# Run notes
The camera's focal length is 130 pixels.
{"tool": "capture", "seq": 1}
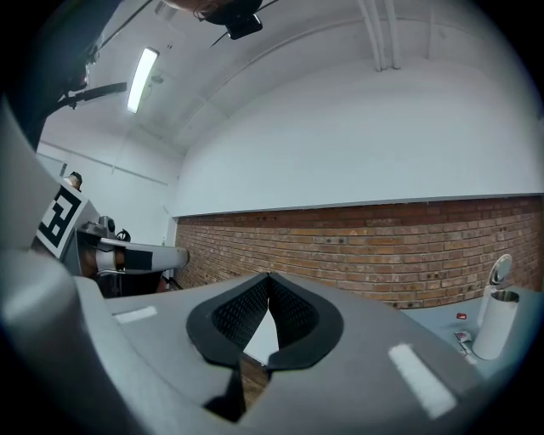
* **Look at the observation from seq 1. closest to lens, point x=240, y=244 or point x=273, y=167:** point x=273, y=167
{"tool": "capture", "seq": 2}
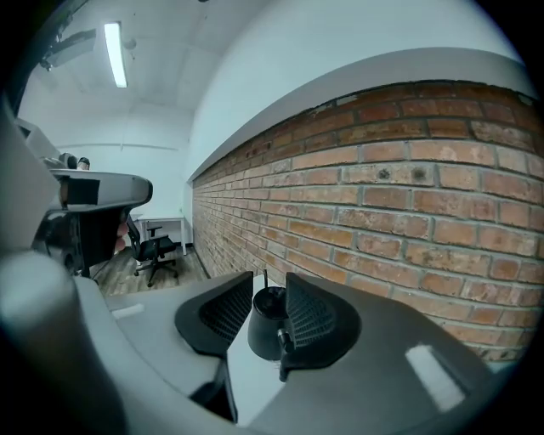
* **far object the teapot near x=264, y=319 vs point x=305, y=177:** point x=305, y=177
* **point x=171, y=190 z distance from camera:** 2.15 m
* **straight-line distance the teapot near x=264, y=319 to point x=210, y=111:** 1.49 m
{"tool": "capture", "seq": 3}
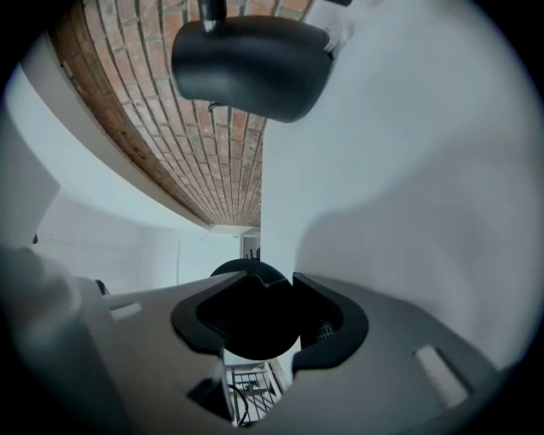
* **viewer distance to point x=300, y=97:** 0.10 m
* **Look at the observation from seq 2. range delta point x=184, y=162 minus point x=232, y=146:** 1.58 m
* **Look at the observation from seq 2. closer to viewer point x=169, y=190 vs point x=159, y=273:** point x=159, y=273
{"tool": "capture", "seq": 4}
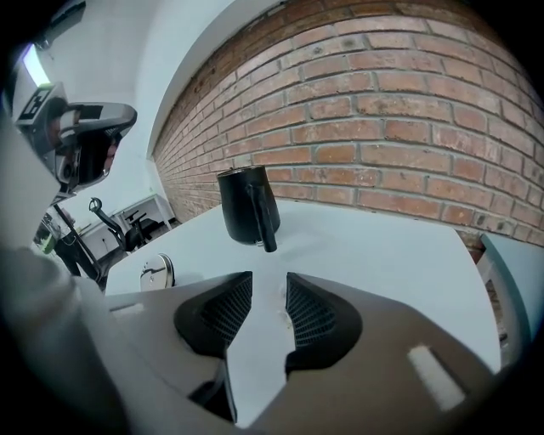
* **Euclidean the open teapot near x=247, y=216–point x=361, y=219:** 0.27 m
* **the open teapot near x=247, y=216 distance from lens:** 0.24 m
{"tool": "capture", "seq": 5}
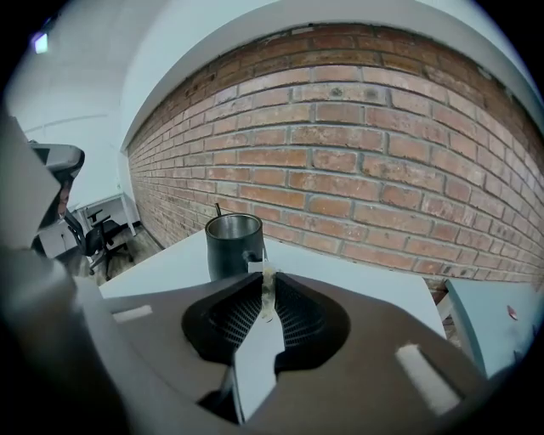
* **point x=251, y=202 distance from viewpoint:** 0.43 m
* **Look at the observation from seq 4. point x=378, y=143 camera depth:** 0.22 m
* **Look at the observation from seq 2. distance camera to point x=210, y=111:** 0.95 m
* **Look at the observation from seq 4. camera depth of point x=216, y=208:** 0.50 m
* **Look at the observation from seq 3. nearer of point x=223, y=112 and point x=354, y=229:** point x=354, y=229
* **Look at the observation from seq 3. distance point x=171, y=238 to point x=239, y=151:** 2.92 m
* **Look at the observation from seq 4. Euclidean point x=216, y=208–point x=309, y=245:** 0.41 m
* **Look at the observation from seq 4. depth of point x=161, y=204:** 2.04 m
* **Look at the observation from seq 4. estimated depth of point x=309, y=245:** 0.24 m
